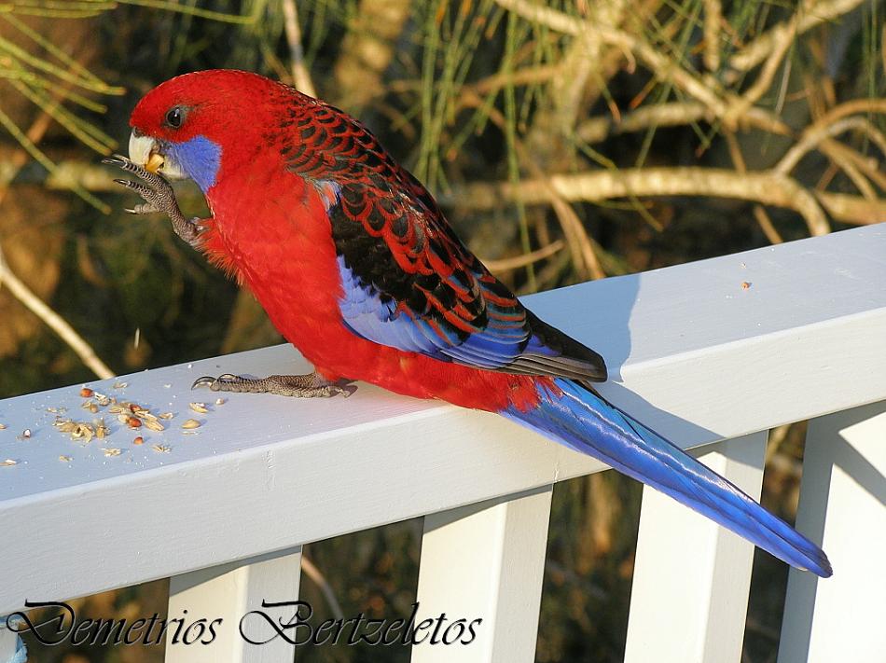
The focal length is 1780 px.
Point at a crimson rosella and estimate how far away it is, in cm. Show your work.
Pixel: (388, 283)
Edges: (136, 109), (830, 573)
Apparent size = sqrt((830 - 136)^2 + (573 - 109)^2) = 835 px
Real size: about 33.0 cm
Distance from the camera = focal length * real size / apparent size = 1780 * 33.0 / 835 = 70.3 cm
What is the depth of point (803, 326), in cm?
70.4
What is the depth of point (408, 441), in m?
0.636
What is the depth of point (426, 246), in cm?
70.6
